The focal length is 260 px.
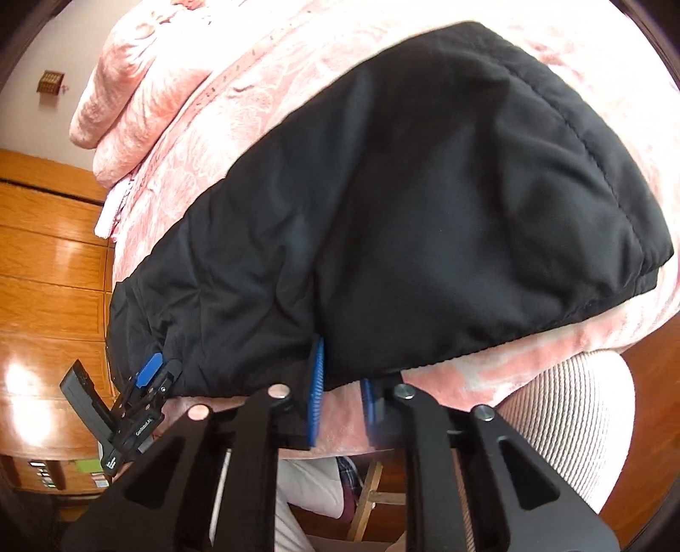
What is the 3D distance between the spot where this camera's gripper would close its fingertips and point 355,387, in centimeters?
3.2

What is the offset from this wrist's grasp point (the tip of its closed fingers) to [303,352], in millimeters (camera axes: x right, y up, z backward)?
(-23, -6, -17)

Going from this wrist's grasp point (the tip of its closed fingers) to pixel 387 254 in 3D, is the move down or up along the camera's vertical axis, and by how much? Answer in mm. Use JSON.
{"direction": "up", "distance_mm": 47}

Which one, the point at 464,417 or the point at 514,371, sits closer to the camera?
the point at 464,417

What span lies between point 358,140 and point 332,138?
19mm

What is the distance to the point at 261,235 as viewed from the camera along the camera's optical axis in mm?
168

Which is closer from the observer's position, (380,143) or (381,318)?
(381,318)

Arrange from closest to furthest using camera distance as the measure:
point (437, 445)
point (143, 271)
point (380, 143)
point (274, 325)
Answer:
1. point (437, 445)
2. point (380, 143)
3. point (274, 325)
4. point (143, 271)

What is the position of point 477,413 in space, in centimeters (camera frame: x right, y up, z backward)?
(4.2, -4.2, -6.5)

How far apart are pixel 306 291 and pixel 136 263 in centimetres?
52.8

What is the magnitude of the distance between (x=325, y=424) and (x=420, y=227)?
0.440 feet

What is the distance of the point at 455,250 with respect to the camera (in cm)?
8.9

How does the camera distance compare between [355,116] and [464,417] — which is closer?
[464,417]

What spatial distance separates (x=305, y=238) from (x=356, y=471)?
0.730 metres

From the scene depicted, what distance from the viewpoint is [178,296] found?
24.2 cm

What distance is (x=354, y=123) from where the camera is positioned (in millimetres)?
142

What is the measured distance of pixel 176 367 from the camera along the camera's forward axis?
0.652 ft

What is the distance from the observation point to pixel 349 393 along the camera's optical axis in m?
0.145

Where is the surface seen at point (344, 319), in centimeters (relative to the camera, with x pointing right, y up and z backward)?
(0.2, -1.8, -11.5)

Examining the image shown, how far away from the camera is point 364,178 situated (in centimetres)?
13.0

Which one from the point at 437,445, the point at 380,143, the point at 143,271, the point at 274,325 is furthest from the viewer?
the point at 143,271

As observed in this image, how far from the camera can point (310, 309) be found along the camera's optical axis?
0.467 feet

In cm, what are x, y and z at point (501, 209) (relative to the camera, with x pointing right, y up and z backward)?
(5.9, 2.6, -8.1)

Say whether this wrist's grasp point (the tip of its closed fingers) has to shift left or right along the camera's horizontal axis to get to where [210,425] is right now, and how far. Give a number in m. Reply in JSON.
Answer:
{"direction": "left", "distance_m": 0.041}

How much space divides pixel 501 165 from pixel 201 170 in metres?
0.359

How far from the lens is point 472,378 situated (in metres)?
0.108

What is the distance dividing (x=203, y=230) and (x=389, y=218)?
0.185 m
